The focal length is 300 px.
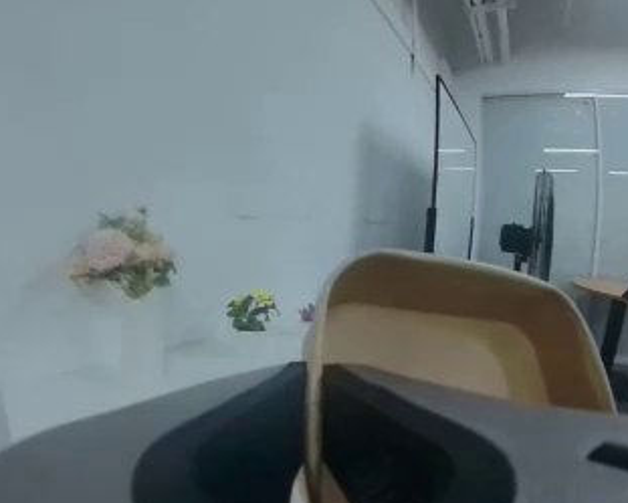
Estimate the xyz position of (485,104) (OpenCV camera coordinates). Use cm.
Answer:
(186.2, -155.2, 277.6)

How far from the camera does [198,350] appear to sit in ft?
2.258

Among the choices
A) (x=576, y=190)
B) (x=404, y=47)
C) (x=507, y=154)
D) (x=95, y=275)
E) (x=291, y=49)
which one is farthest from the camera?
(x=507, y=154)

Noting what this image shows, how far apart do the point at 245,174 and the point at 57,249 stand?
1.581 feet

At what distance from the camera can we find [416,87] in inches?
73.83

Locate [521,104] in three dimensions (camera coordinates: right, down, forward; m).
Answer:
(2.165, -1.475, 2.550)

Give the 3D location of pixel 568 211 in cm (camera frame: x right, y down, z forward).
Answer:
(242.0, -32.8, 237.9)

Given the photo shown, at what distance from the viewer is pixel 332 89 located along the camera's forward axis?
41.50 inches

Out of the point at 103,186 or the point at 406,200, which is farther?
the point at 406,200

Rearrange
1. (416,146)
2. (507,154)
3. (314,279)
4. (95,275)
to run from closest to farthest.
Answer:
(95,275)
(314,279)
(416,146)
(507,154)

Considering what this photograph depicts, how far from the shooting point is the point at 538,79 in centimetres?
239.6

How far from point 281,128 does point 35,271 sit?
728 millimetres

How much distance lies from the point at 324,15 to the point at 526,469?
4.252 ft

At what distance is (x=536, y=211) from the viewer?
150.5 centimetres

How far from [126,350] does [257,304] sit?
0.290 meters

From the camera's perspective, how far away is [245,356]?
693mm

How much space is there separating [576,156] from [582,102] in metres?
0.570

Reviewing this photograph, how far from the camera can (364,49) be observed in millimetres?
1221

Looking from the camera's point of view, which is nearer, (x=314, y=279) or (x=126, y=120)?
(x=126, y=120)

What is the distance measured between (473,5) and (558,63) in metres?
1.347

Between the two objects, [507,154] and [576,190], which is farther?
[507,154]

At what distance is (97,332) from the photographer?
0.528 m

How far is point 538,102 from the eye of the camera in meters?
2.449
